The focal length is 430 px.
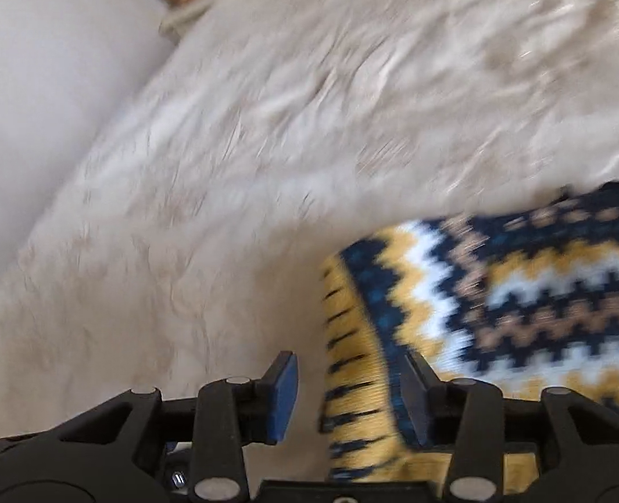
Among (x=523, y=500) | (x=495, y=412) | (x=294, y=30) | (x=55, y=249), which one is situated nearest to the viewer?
(x=523, y=500)

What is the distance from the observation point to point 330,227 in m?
0.338

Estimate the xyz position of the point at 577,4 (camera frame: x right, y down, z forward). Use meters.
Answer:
(0.291, -0.282, 0.356)

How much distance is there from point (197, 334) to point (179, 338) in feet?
0.068

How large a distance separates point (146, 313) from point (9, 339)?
0.276 metres

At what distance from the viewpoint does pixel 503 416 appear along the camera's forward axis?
8.2 cm

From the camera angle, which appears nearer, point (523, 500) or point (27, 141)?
point (523, 500)

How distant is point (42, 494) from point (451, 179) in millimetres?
310

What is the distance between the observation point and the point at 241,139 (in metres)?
0.479

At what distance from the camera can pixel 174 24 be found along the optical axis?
1.487 meters

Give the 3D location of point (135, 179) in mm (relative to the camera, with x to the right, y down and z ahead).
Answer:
(-239, -98, 554)

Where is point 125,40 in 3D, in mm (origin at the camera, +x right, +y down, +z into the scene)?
(-707, -793, 1394)

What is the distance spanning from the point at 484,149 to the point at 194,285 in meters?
0.269

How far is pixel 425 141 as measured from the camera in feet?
1.123

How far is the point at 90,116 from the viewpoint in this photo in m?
1.307

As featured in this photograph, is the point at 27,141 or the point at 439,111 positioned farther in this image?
the point at 27,141

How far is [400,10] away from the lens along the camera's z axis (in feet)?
1.652

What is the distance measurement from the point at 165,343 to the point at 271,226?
0.451 feet

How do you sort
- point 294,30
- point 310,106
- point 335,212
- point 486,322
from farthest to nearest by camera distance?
1. point 294,30
2. point 310,106
3. point 335,212
4. point 486,322

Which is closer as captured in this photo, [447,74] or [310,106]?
[447,74]

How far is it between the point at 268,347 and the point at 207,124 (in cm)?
35.2

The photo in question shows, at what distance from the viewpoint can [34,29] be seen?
3.518ft

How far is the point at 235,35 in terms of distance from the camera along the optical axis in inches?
27.88
